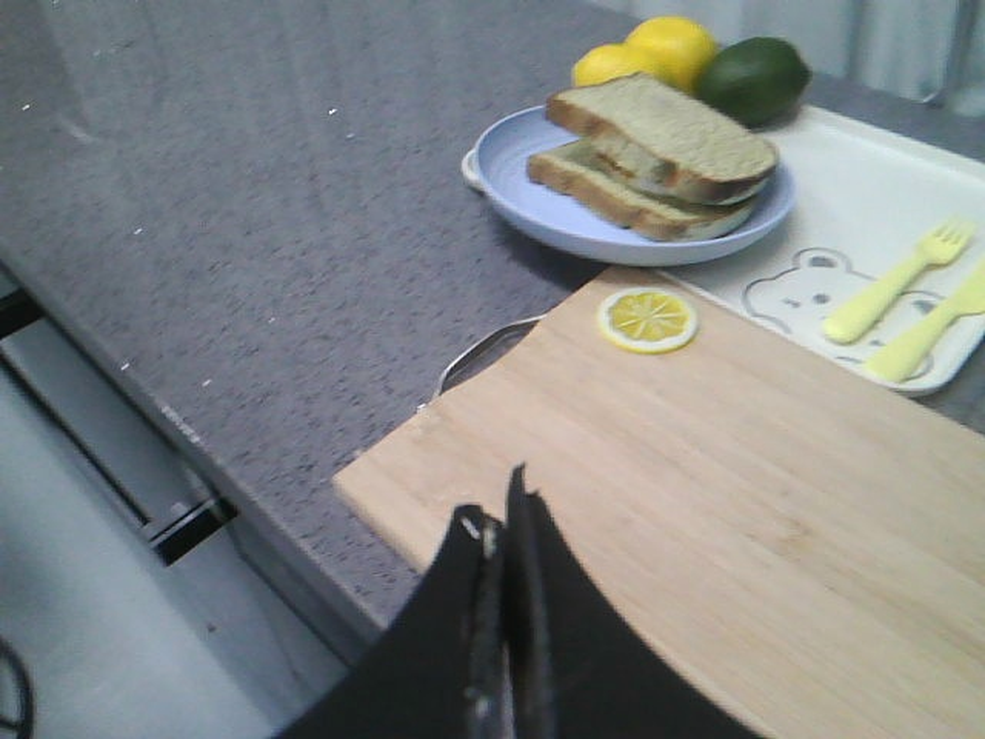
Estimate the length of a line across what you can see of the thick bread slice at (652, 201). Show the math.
True size ≈ 15.2 cm
Opposite edges: (528, 159), (732, 228)
Size in pixels = √((732 - 528)² + (228 - 159)²) = 215 px
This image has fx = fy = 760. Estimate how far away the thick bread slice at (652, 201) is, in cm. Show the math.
Depth = focal length × true size / size in pixels = 760 × 15.2 / 215 = 53.7 cm
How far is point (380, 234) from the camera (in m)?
0.56
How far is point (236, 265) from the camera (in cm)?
53.2
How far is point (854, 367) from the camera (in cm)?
42.8
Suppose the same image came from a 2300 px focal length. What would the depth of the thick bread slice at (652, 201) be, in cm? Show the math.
Depth = focal length × true size / size in pixels = 2300 × 15.2 / 215 = 162.6 cm
